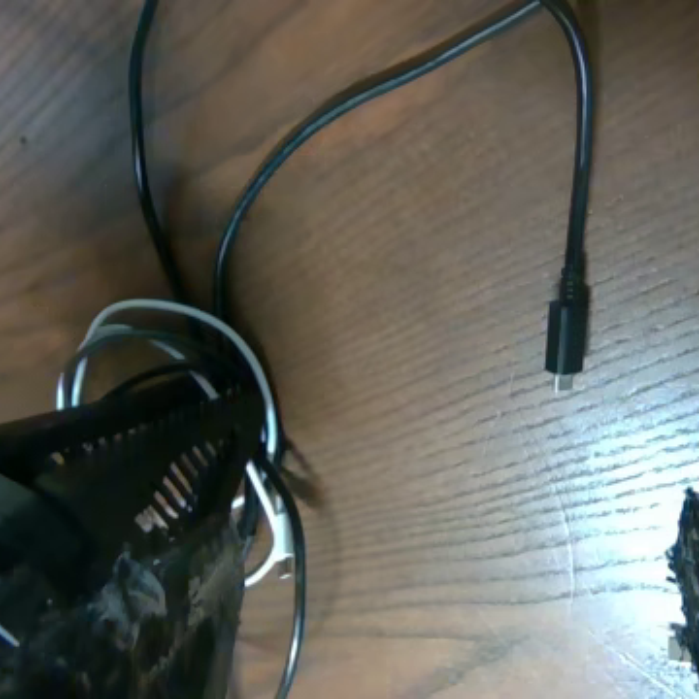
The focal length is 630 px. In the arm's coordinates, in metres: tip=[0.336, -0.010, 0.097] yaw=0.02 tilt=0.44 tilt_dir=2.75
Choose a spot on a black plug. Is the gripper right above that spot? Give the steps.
Black plug: at (567, 309)
Where the gripper would land: (586, 375)
Offset right in the picture ≈ -0.006 m
Offset up in the picture ≈ 0.021 m
Picture right, in the arm's axes = (cos(yaw), sin(yaw)) = (cos(0.02), sin(0.02)) = (1.000, 0.020)
Picture up, in the arm's axes = (-sin(yaw), cos(yaw)) = (-0.020, 1.000)
Move = offset right × picture right + offset up × picture up = -0.006 × (1.000, 0.020) + 0.021 × (-0.020, 1.000) = (-0.006, 0.021) m
New position = tip + move = (0.336, -0.010) + (-0.006, 0.021) = (0.330, 0.011) m
Length of the move = √((-0.006)² + 0.021²) = 0.022 m
Lined up (within 0.02 m)? 0.022 ≥ 0.02, so no
